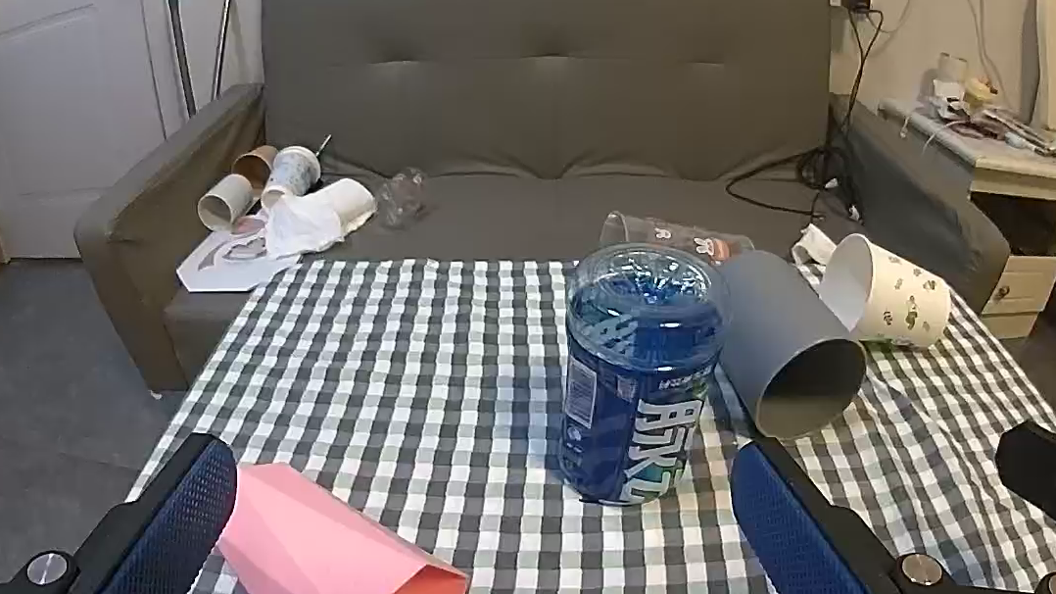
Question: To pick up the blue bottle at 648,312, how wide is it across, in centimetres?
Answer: 5.9 centimetres

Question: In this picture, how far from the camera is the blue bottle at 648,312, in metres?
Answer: 0.227 metres

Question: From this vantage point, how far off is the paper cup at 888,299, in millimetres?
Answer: 319 millimetres

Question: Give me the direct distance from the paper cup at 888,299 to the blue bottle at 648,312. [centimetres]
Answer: 21.3 centimetres

